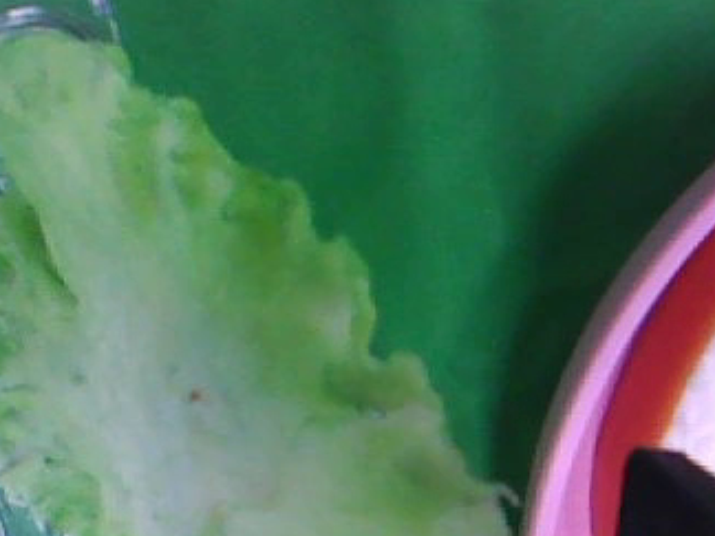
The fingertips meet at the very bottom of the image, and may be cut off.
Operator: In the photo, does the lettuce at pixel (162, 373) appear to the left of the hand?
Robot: Yes.
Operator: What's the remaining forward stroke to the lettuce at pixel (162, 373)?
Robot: 2.7cm.
